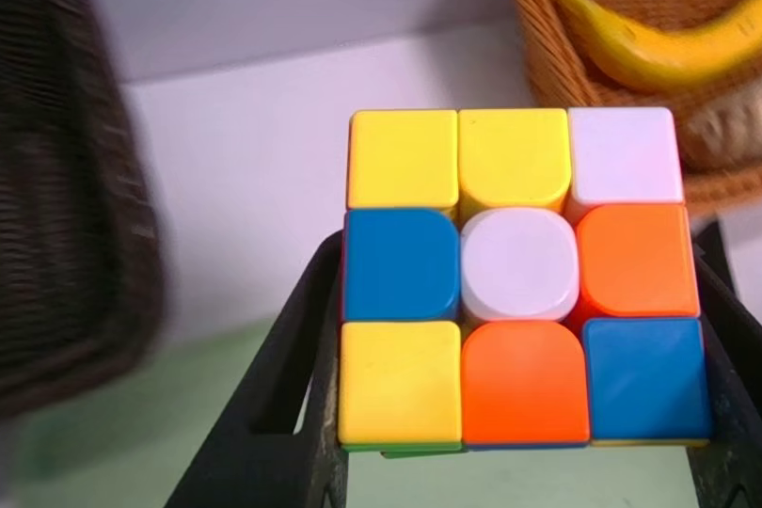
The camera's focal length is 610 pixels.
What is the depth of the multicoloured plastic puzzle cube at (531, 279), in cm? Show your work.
True size ≈ 5.7 cm
Endpoints: (344, 282), (695, 278)
Size in the image = √((695 - 344)² + (282 - 278)²) = 351 px
Depth = focal length · true size / size in the image = 610 · 5.7 / 351 = 9.9 cm
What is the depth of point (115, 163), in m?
0.230
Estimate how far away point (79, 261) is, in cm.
30.3
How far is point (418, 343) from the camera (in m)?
0.095
